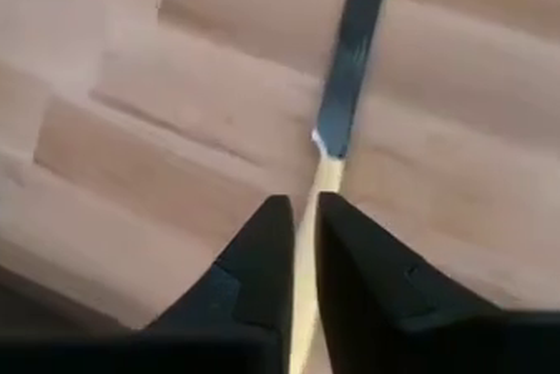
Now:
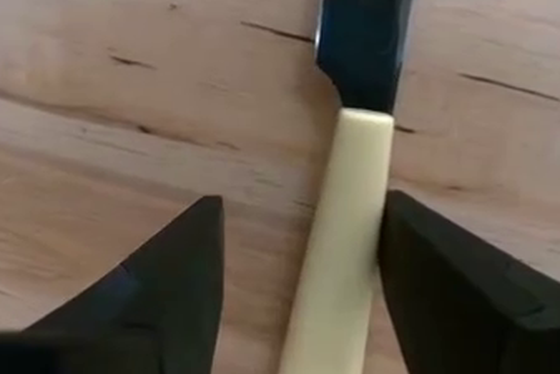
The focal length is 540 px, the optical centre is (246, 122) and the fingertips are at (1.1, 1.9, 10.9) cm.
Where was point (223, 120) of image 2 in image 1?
[265, 152]
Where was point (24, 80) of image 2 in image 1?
[184, 125]
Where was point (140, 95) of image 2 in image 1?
[232, 137]
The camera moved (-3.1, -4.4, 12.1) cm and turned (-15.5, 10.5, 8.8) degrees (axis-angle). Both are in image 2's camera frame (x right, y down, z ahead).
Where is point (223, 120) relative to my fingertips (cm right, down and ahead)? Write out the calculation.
In image 1: (265, 152)
Lens distortion: small
Corrected for the turn = (265, 152) rotated by (15.5, -10.5, -8.8) degrees = (158, 8)
Disparity in y = 8 − 120 = -112 px
Pixels from centre = 8 − 122 = -114 px
Depth = (focal length × move down − pixels from centre × move ahead) / disparity = (540 × (-4.4) − (-114) × 12.1) / (-112) = (-2376 − (-1379.4)) / (-112) = -996.6 / (-112) = 8.9 cm
Right of the camera = (x − centre x) × depth / focal length = (223 − 246) × 8.9 / 540 = -0.4 cm
Down from the camera = (y − centre y) × depth / focal length = (120 − 122) × 8.9 / 540 = 0.0 cm
From the fingertips = (right, down, depth) − fingertips = (-0.4, 0.0, 8.9) − (1.1, 1.9, 10.9) = (-1.5, -1.9, -2.0) cm
Would closing now pinch that exact spot? no
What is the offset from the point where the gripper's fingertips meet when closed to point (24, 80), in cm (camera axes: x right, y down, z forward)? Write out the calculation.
In image 1: (184, 125)
Lens distortion: small
Corrected for the turn = (184, 125) rotated by (15.5, -10.5, -8.8) degrees = (66, -9)
Disparity in y = -9 − 80 = -89 px
Pixels from centre = -9 − 122 = -131 px
Depth = (focal length × move down − pixels from centre × move ahead) / disparity = (540 × (-4.4) − (-131) × 12.1) / (-89) = (-2376 − (-1585.1)) / (-89) = -790.9 / (-89) = 8.9 cm
Right of the camera = (x − centre x) × depth / focal length = (24 − 246) × 8.9 / 540 = -3.7 cm
Down from the camera = (y − centre y) × depth / focal length = (80 − 122) × 8.9 / 540 = -0.7 cm
From the fingertips = (right, down, depth) − fingertips = (-3.7, -0.7, 8.9) − (1.1, 1.9, 10.9) = (-4.8, -2.6, -2.0) cm
Would closing now pinch that exact spot? no
